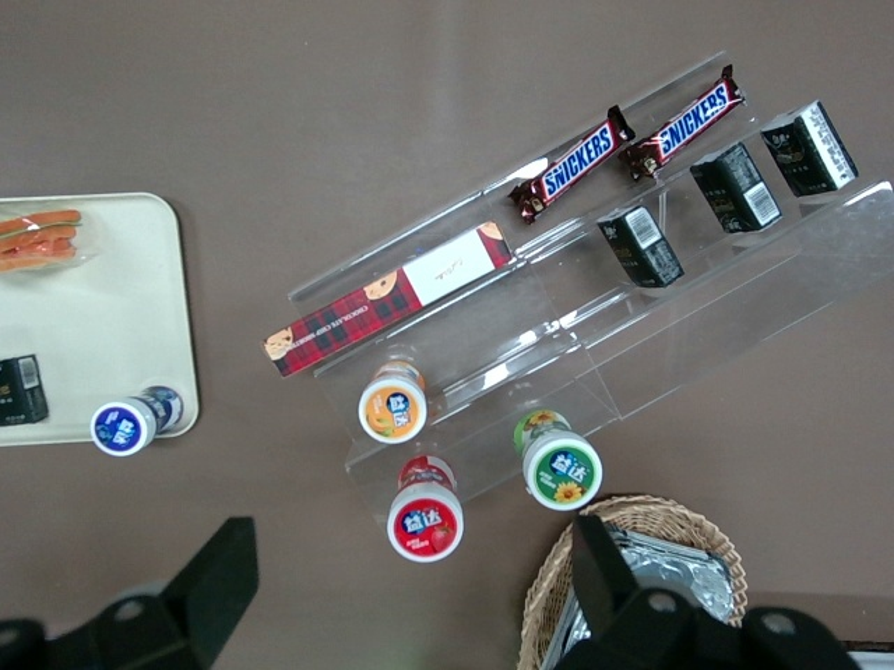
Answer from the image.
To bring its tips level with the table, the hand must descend 447 mm.
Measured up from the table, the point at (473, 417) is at 145 mm.
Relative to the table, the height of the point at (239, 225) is 0 mm.
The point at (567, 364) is 145 mm above the table.
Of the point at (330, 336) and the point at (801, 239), the point at (801, 239) is higher.
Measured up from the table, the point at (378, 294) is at 112 mm.
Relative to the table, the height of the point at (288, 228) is 0 mm.
